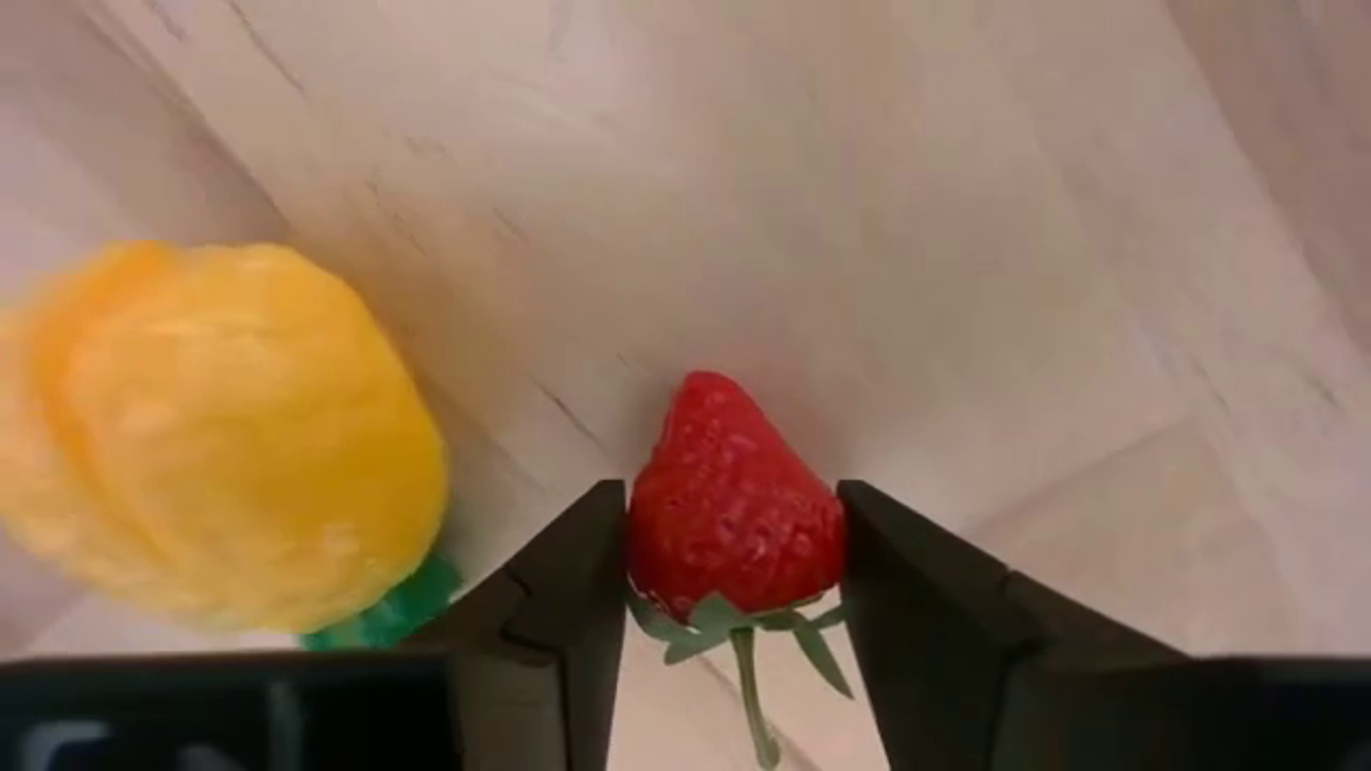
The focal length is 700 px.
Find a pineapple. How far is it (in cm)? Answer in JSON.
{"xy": [226, 437], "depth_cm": 7.8}
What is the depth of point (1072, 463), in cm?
11.2
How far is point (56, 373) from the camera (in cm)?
7.4
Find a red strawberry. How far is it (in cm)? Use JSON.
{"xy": [735, 515], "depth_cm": 8.6}
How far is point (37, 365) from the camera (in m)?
0.07
